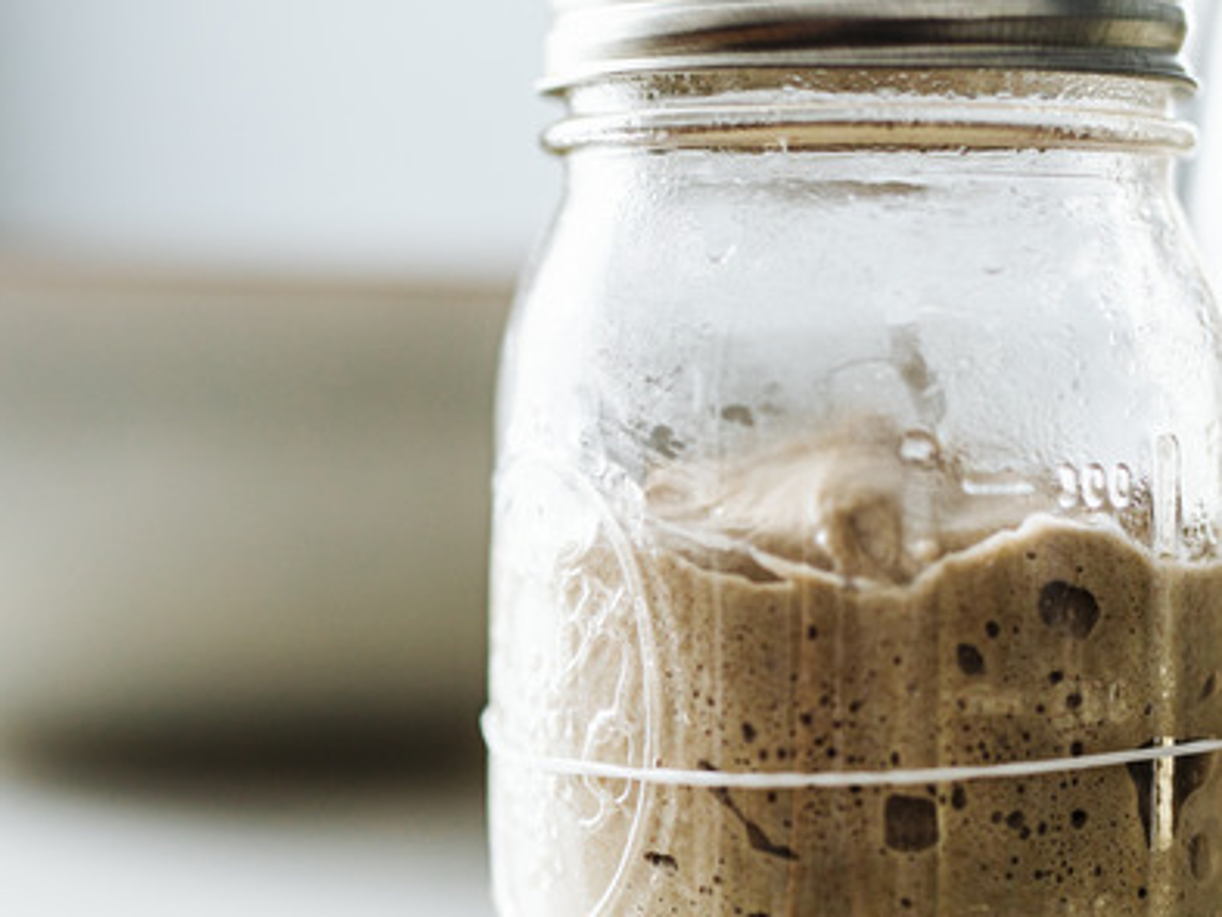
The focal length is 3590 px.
Prompt: distance from camera to the rubber band around jar at pixel 875,778 (centimeters)? Reply in plain English.
Response: Depth: 37.8 centimetres.

